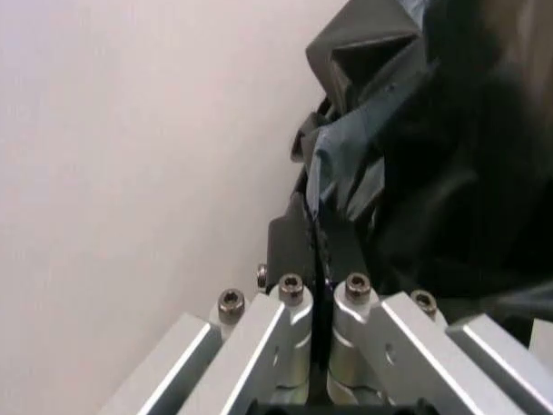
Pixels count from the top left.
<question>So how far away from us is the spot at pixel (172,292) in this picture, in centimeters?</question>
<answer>The camera is 27.8 centimeters from the spot at pixel (172,292).</answer>
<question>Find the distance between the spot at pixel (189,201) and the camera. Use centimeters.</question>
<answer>It's roughly 27.1 centimeters from the lens.</answer>
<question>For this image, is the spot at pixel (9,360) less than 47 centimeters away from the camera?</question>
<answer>yep</answer>
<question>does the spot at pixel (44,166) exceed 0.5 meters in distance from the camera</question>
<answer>nope</answer>
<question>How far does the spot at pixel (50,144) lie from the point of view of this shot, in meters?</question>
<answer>Its depth is about 0.229 meters.</answer>
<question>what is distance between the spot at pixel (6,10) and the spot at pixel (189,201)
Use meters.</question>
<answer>Best guess: 0.160 meters.</answer>
